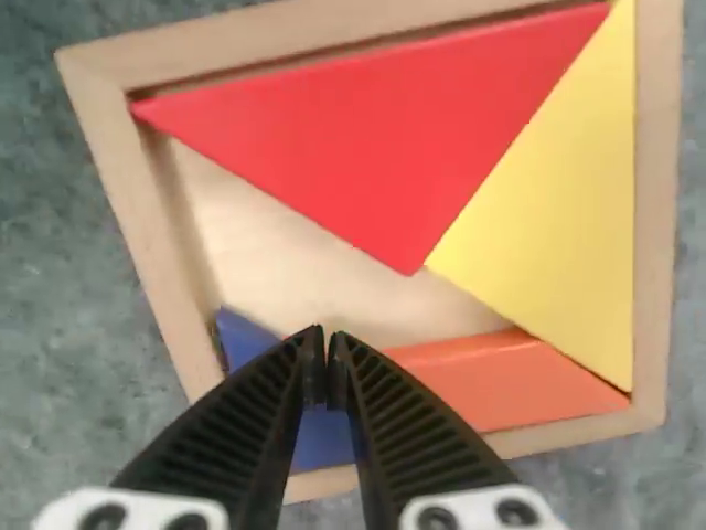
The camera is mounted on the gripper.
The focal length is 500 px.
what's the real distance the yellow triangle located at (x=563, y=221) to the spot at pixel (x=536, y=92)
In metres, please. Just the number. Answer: 0.029
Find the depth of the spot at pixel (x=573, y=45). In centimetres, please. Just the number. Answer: 10.0
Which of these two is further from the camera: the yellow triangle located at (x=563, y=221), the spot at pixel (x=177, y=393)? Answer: spot at pixel (x=177, y=393)
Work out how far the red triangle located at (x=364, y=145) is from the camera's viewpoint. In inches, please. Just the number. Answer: 4.1
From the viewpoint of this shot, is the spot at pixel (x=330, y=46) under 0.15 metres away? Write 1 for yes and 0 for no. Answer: 1
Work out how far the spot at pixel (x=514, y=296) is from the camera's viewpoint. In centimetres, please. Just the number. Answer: 12.0
